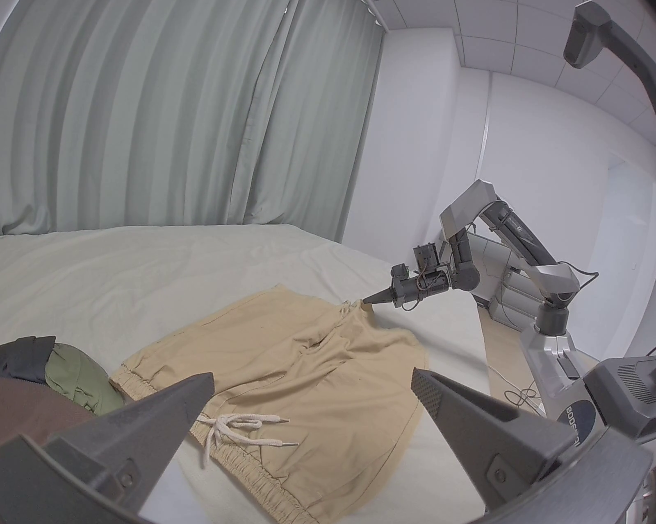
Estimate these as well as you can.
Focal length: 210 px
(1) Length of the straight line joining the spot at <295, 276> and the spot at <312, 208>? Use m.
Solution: ~1.38 m
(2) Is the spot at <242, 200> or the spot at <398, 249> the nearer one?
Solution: the spot at <242, 200>
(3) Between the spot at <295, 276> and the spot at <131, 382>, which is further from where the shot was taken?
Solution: the spot at <295, 276>
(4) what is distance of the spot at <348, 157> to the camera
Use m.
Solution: ~2.09 m
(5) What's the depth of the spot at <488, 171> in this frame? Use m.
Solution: ~2.12 m
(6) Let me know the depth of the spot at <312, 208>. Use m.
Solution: ~1.99 m
